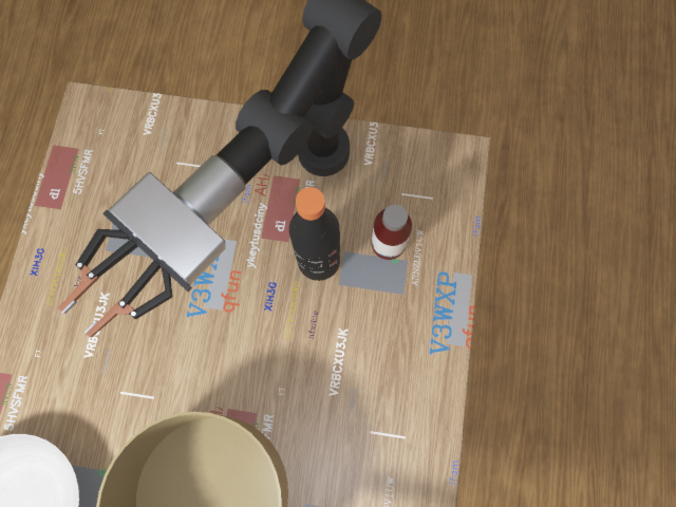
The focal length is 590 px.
please estimate depth for the bottle at <391, 232>
(Unit: metres) Digits only.
Answer:
0.742
please estimate depth for pixel <333, 146>
(Unit: metres) Digits only.
Answer:
0.817
please estimate depth for pixel <509, 63>
(Unit: metres) Digits only.
Answer:
1.860
please estimate depth for pixel <437, 50>
(Unit: metres) Digits only.
Answer:
1.875
please estimate depth for pixel <158, 168>
(Unit: metres) Digits only.
Answer:
0.873
